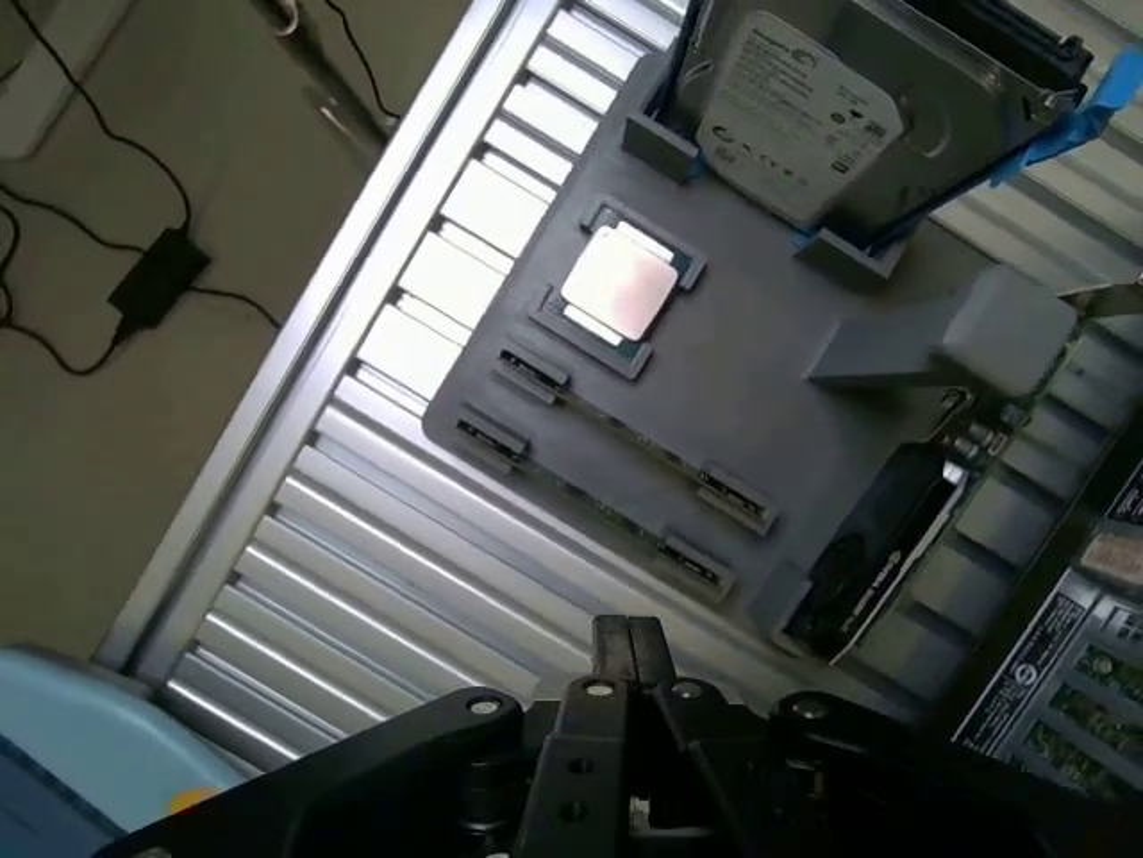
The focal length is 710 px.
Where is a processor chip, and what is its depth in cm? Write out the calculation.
Location: (620, 281)
Edge pixels: (578, 258), (661, 308)
Size in the image = √((661 - 578)² + (308 - 258)²) = 97 px
Actual size ≈ 4.3 cm
Depth = focal length · actual size / size in the image = 710 · 4.3 / 97 = 31.5 cm
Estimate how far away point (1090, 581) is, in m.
0.316
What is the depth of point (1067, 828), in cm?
7.5
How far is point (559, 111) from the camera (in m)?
0.331
